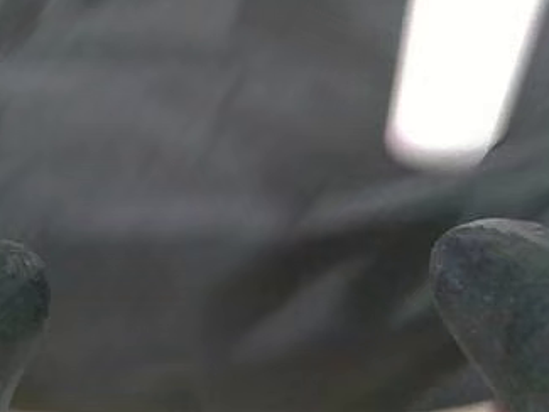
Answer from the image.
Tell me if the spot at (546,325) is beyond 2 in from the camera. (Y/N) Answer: Y
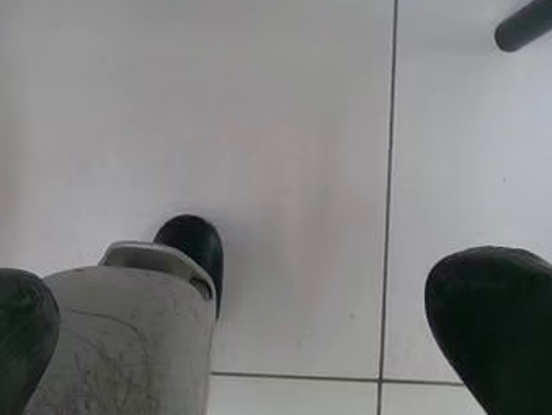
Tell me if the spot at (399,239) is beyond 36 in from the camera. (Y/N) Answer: N
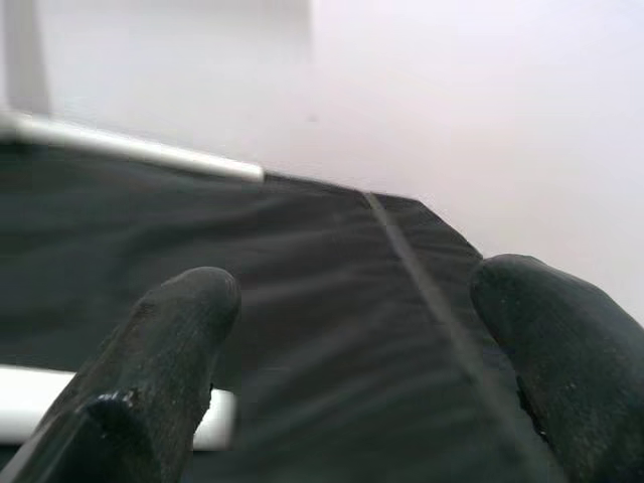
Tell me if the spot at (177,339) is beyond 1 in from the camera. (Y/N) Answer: Y
